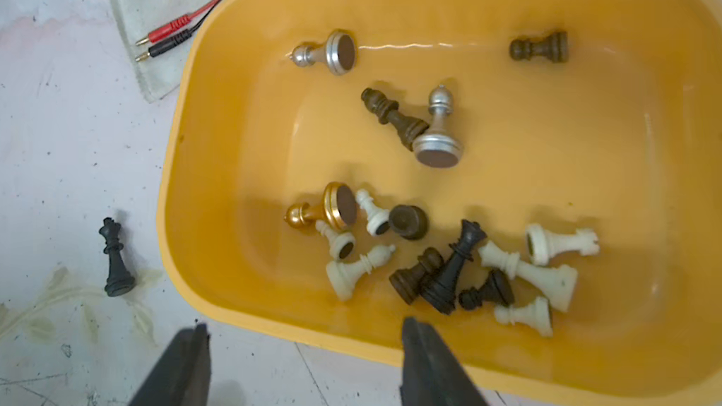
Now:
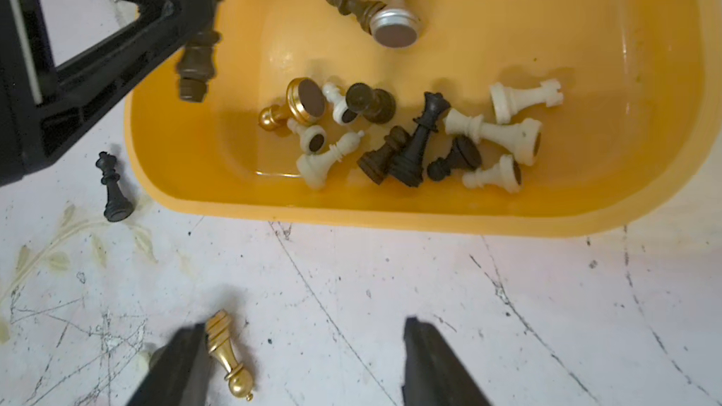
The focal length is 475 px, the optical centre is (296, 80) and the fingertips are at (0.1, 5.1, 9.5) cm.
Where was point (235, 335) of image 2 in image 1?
out of view
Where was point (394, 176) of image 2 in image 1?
[425, 299]
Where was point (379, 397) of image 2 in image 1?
out of view
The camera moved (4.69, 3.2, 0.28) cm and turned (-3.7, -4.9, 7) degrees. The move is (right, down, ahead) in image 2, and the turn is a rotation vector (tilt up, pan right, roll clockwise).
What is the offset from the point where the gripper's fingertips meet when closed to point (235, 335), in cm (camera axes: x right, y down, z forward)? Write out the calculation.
Same point in image 1: out of view, so can't triangulate
Depth ≈ 26.4 cm
Right of the camera ≈ -3.4 cm
Down from the camera ≈ 13.2 cm
From the fingertips = (right, down, depth) − fingertips = (-3.4, 13.2, 26.4) − (0.1, 5.1, 9.5) = (-3.5, 8.1, 16.9) cm
If I closed now, would that point be between the fingertips? no
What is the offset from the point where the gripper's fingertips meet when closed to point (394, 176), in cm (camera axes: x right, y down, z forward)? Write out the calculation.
Same point in image 1: (425, 299)
Lens distortion: small
With the camera's turn undone = (425, 299) rotated by (3.7, 4.9, -7) degrees = (490, 249)
Shift in x = 490 − 394 = 96 px
Pixels from centre = 490 − 296 = 194 px
Depth = (focal length × move right − pixels from centre × move ahead) ÷ shift = (475 × 4.69 − 194 × 0.28) ÷ 96 = (2227.75 − 54.32) ÷ 96 = 2173.43 ÷ 96 = 22.6 cm
Right of the camera ≈ 4.7 cm
Down from the camera ≈ 4.3 cm
From the fingertips = (right, down, depth) − fingertips = (4.7, 4.3, 22.6) − (0.1, 5.1, 9.5) = (4.6, -0.8, 13.1) cm
If I closed now, would that point be between the fingertips? no
